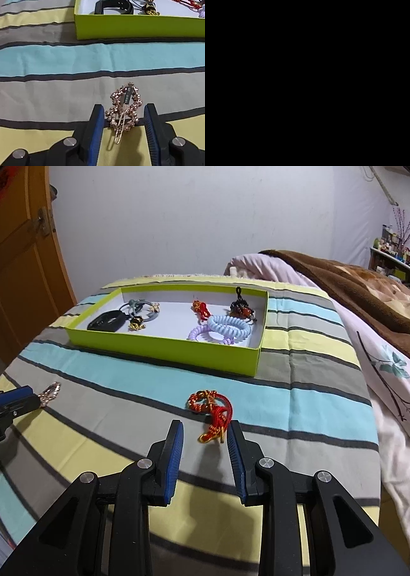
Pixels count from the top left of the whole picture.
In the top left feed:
How far is the rose-gold beaded hair clip @ column 126, row 100 from me, looking through this camera?
0.144 meters
i need the depth for the striped bedsheet @ column 36, row 85
0.161 meters
Give the depth of the lime-green box @ column 162, row 29 relative to the camera.
0.190 meters
Compute the norm of the vector from the lime-green box @ column 162, row 29 to the striped bedsheet @ column 36, row 85.
0.154 meters
The surface at column 186, row 68 closer than the surface at column 49, row 120? (yes/no)
No
Give me the range from the camera to the surface at column 199, row 139.
0.120 meters
What's the as-the-crow-flies distance from the surface at column 49, row 120 to the surface at column 25, row 8?
0.227 meters
